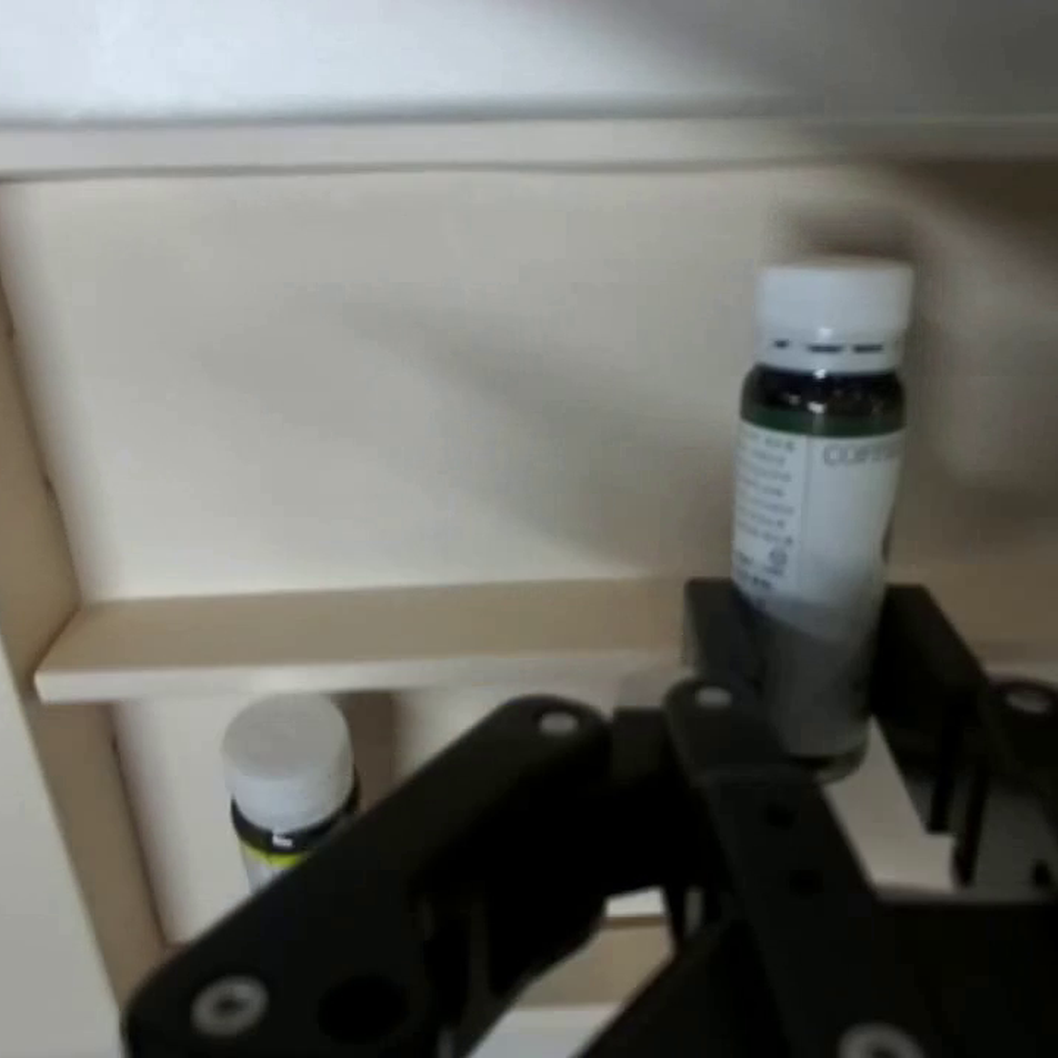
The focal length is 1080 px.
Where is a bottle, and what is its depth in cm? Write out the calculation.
Location: (825, 398)
Endpoints: (733, 509), (888, 522)
Span in the image = sqrt((888 - 733)^2 + (522 - 509)^2) = 156 px
True span ≈ 2.3 cm
Distance = focal length * true span / span in the image = 1080 * 2.3 / 156 = 15.9 cm
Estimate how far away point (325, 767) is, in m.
0.183
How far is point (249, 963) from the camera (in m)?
0.085
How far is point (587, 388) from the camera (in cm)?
20.1
